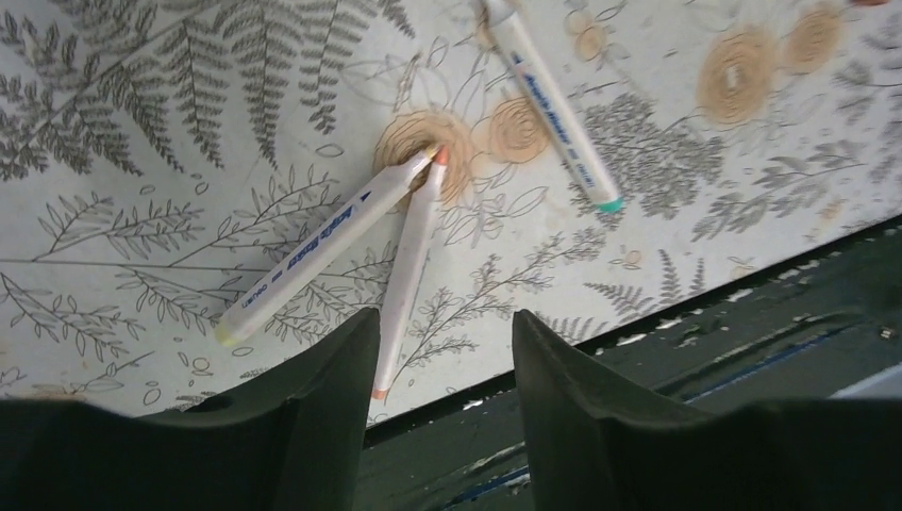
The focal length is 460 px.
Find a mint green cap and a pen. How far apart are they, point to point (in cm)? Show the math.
Mint green cap: at (608, 208), depth ≈ 19.9 cm
Pen: at (355, 217), depth ≈ 16.9 cm
Gap across the image ≈ 10.4 cm
Depth gap = 19.9 − 16.9 = 3.0 cm
Distance = √(gap across the image² + depth gap²) = √(10.4² + 3.0²) = 10.8 cm
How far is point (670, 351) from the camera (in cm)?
25.8
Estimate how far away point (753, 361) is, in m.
0.282
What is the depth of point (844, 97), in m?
0.225
